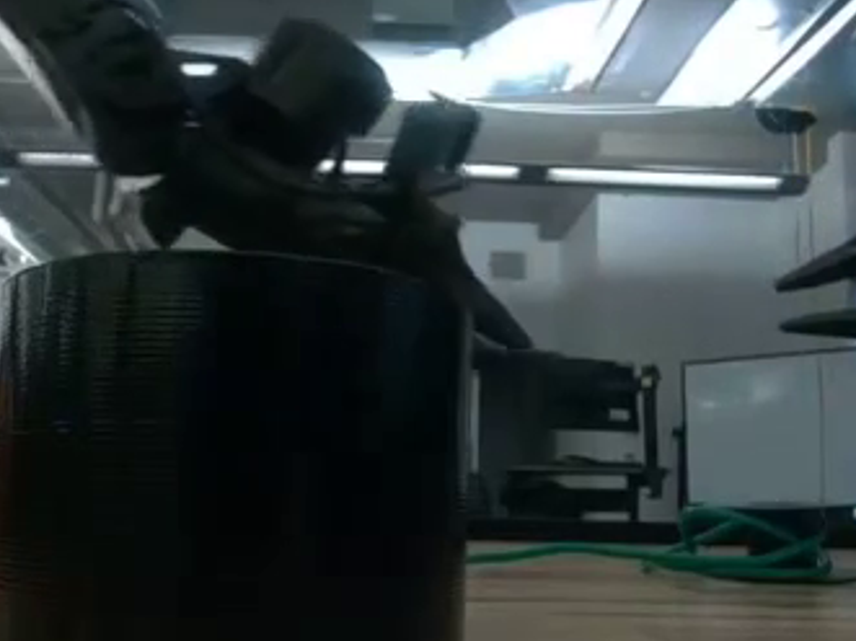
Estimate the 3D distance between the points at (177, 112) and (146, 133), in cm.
2.0
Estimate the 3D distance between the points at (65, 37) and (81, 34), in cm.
0.8
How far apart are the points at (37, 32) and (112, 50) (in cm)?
4.1
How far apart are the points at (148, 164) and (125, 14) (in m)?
0.07
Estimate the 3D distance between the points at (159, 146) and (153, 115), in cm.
1.7
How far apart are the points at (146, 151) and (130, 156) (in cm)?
1.1
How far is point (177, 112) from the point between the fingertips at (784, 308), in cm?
33.0
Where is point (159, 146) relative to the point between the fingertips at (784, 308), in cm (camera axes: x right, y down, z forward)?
-32.5, -8.9, 1.5
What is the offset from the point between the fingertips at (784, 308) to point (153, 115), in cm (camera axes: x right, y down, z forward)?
-32.5, -10.1, 0.3
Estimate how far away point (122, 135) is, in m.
0.43
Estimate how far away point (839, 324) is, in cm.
42.0
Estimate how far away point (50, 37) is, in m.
0.43
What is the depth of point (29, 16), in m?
0.43
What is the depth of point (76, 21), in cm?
43.2
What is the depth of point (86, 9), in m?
0.44
